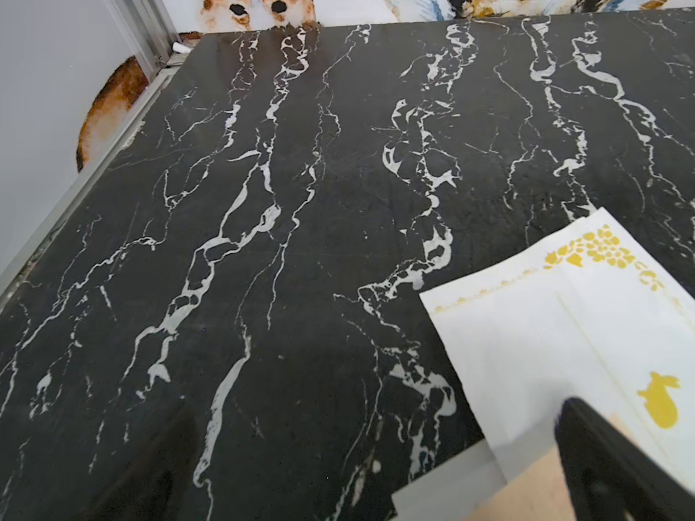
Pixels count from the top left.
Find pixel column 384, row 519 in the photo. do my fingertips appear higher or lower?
The fingertips are higher in the photo.
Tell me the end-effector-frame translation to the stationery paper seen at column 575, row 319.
Go 8.4cm to the right, 2.5cm down and 6.1cm forward.
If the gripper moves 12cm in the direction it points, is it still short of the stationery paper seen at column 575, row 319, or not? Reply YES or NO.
NO
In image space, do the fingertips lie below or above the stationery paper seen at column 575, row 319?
The fingertips appear below the stationery paper seen at column 575, row 319 in the camera image.
